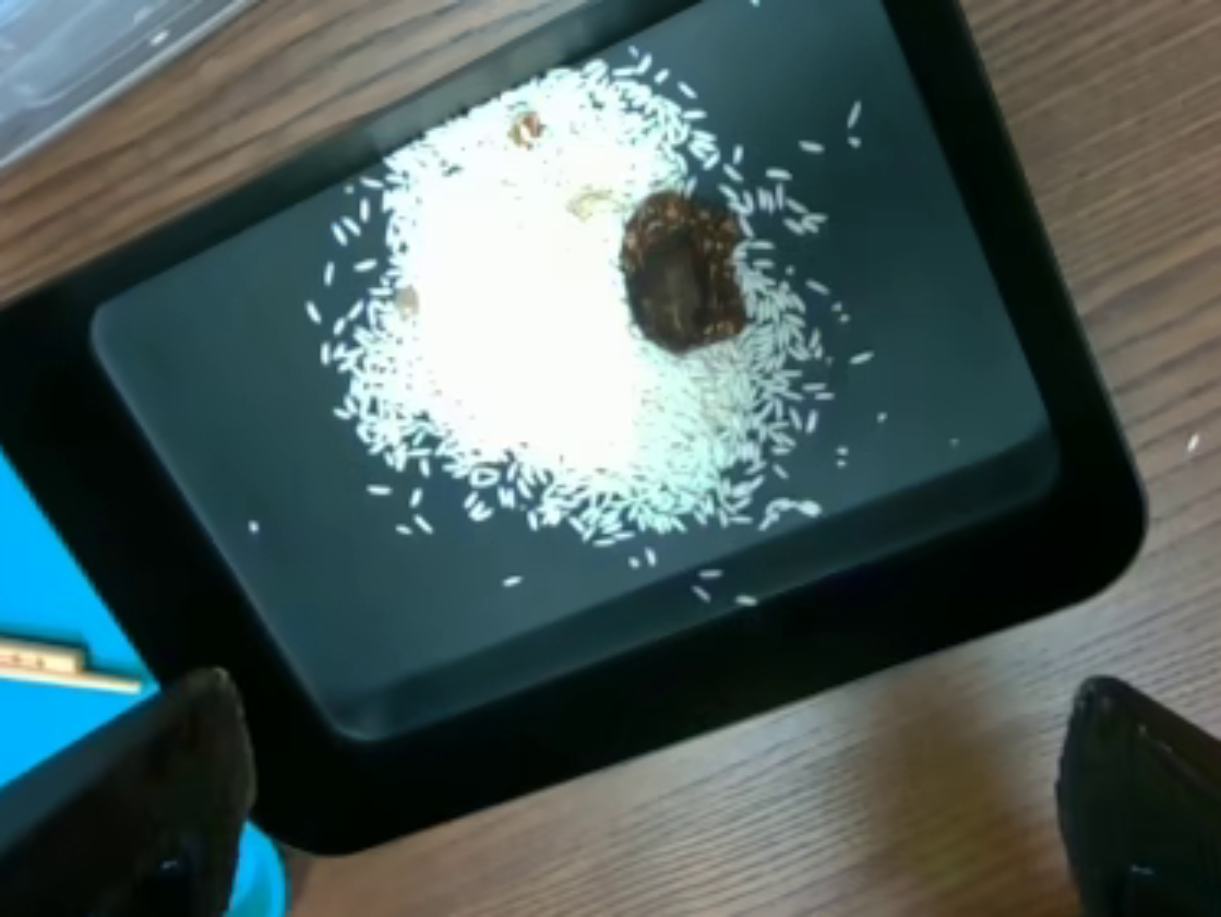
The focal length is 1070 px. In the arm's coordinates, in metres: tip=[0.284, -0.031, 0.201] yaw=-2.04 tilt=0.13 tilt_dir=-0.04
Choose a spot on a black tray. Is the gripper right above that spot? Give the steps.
Black tray: pixel (443, 692)
Where the gripper would land: (696, 244)
Offset right in the picture ≈ -0.080 m
Offset up in the picture ≈ -0.152 m
Picture right, in the arm's axes = (cos(yaw), sin(yaw)) = (cos(-2.04), sin(-2.04)) = (-0.452, -0.892)
Picture up, in the arm's axes = (-sin(yaw), cos(yaw)) = (0.892, -0.452)
Move = offset right * picture right + offset up * picture up = -0.080 * (-0.452, -0.892) + (-0.152) * (0.892, -0.452) = (-0.099, 0.140) m
Target = tip + move = (0.284, -0.031) + (-0.099, 0.140) = (0.185, 0.109) m
Length of the move = sqrt((-0.099)^2 + 0.140^2) = 0.171 m
Lined up (within 0.02 m)? 0.171 >= 0.02, so no
